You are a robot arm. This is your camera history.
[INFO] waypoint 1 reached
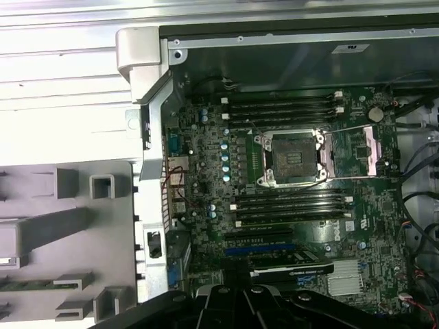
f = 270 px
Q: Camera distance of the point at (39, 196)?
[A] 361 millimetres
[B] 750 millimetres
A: [A]
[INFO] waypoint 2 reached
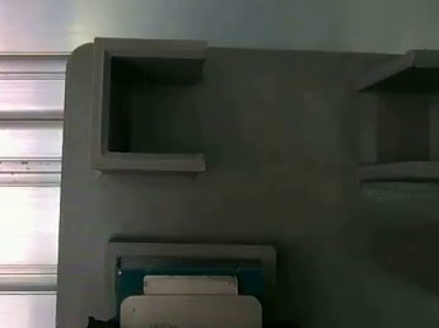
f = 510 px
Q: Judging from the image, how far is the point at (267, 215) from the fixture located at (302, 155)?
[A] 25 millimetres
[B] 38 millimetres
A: [A]
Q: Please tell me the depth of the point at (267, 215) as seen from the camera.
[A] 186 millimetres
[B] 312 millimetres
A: [A]
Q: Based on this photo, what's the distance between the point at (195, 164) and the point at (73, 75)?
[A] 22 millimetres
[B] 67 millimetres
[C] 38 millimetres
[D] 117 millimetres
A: [B]
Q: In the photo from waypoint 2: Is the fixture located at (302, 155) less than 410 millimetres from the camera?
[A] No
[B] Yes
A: [B]
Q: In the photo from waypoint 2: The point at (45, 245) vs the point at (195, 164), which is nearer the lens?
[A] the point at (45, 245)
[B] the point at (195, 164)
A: [B]
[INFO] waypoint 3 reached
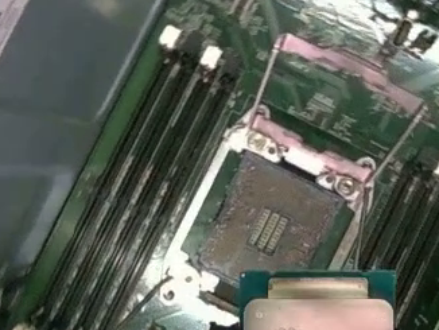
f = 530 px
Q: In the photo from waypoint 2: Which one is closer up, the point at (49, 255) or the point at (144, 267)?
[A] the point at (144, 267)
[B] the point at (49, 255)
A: [A]
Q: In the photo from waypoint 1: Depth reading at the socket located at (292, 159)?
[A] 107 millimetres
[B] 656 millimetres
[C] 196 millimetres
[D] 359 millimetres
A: [D]
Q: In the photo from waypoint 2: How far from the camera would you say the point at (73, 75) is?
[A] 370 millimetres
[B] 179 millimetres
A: [B]
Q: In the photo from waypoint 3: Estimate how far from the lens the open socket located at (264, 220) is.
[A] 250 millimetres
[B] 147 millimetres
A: [A]
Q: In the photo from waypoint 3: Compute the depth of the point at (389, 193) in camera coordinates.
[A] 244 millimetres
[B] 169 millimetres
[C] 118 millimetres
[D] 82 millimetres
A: [A]
